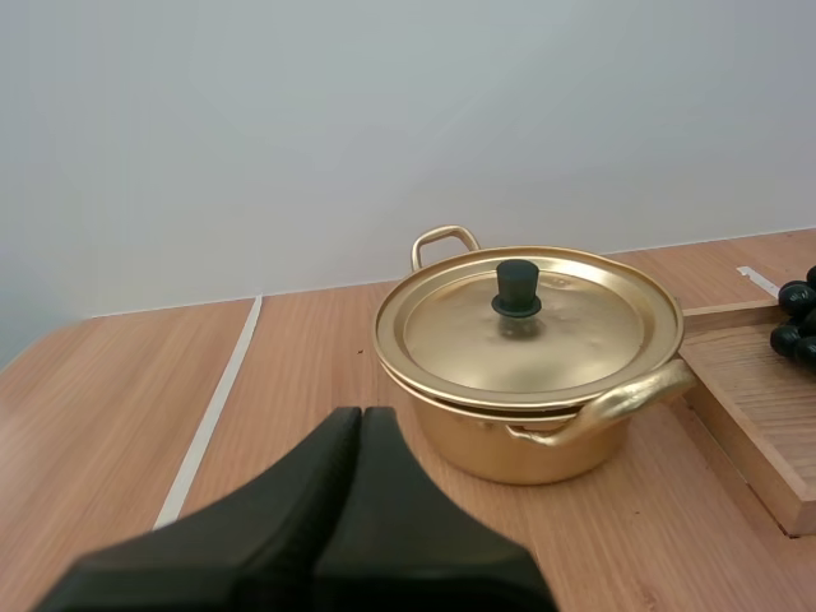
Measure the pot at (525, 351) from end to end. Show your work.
Actual size ≈ 15.8 cm
Edge pixels: (375, 332), (679, 395)
Size in pixels = √((679 − 375)² + (395 − 332)²) = 310 px
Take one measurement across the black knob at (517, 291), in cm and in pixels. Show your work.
Actual size ≈ 3.3 cm
Edge pixels: (517, 259), (517, 318)
Size in pixels = 318 − 259 = 59 px
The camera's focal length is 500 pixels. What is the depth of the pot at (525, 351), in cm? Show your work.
Distance = focal length × actual size / size in pixels = 500 × 15.8 / 310 = 25.5 cm
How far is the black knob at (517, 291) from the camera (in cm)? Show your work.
Distance = focal length × actual size / size in pixels = 500 × 3.3 / 59 = 28.0 cm
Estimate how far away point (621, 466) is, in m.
0.276
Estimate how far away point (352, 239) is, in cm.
47.9
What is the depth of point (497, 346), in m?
0.261
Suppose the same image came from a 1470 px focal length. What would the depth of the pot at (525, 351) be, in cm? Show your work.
Distance = focal length × actual size / size in pixels = 1470 × 15.8 / 310 = 74.9 cm
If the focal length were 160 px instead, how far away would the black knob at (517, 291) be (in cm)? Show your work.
Distance = focal length × actual size / size in pixels = 160 × 3.3 / 59 = 8.9 cm
